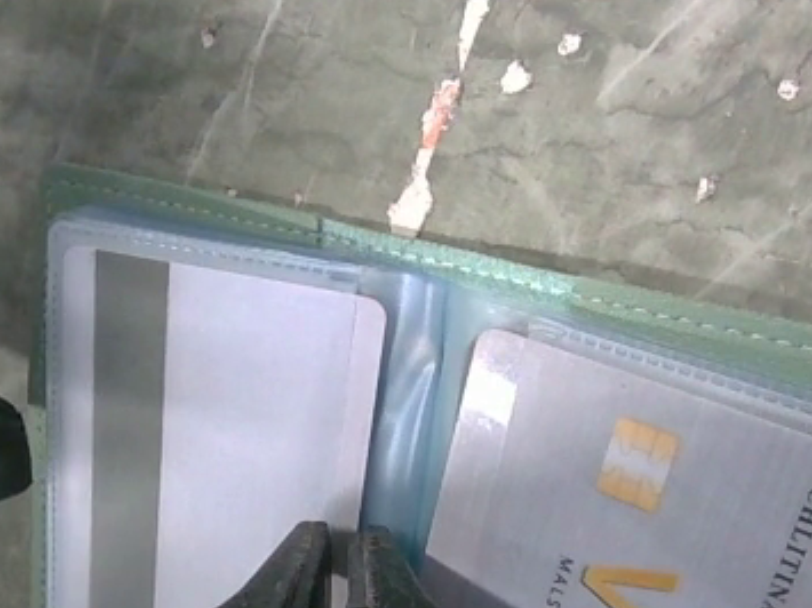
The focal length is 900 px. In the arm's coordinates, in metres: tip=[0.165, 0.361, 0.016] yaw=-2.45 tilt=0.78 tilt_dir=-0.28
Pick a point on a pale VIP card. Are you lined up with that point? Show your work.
Pale VIP card: pixel (625, 520)
Going straight down, the gripper lands at: (376, 524)
Gap right in the image: about 0.045 m
Gap up in the image: about 0.013 m
Image right, in the arm's axes = (cos(yaw), sin(yaw)) = (cos(-2.45), sin(-2.45)) = (-0.770, -0.638)
Image up, in the arm's axes = (-sin(yaw), cos(yaw)) = (0.638, -0.770)
Move = gap right * image right + gap up * image up = 0.045 * (-0.770, -0.638) + 0.013 * (0.638, -0.770) = (-0.026, -0.039) m
Goal = tip + move = (0.165, 0.361) + (-0.026, -0.039) = (0.139, 0.322) m
Distance to move = sqrt((-0.026)^2 + (-0.039)^2) = 0.047 m
Lined up (within 0.02 m)? 0.047 >= 0.02, so no
